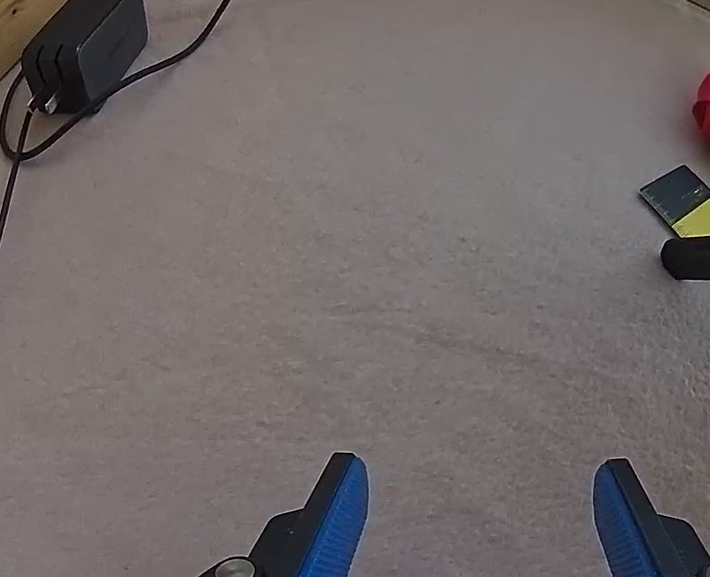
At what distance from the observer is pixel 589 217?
0.218m

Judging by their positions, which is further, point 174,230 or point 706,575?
point 174,230

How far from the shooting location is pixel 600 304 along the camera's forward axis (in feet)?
0.643

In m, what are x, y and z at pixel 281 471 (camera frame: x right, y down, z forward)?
(-0.024, 0.056, 0.161)

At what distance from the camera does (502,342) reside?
7.33 inches

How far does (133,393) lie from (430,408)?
0.100m

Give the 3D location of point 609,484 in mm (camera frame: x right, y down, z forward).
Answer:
(49, 39, 93)

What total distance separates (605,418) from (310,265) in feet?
0.391

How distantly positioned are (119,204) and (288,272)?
80 millimetres

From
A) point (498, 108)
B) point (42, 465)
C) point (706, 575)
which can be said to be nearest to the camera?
point (706, 575)

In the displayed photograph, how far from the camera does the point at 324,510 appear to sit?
9.5 centimetres

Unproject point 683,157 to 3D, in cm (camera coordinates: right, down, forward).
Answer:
(17.0, -7.3, 24.5)

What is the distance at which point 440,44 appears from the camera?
271 mm

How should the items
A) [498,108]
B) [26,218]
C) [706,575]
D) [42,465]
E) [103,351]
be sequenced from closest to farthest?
[706,575] < [42,465] < [103,351] < [26,218] < [498,108]

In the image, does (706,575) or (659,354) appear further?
(659,354)

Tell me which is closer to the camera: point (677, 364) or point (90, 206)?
point (677, 364)

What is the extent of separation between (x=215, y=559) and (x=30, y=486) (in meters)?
0.070

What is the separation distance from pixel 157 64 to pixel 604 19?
0.281m

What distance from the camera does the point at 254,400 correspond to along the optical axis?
0.564 feet

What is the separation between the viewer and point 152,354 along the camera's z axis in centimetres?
17.8

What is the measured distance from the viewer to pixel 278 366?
178mm

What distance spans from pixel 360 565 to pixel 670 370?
0.447 feet

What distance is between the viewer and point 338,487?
0.103 metres
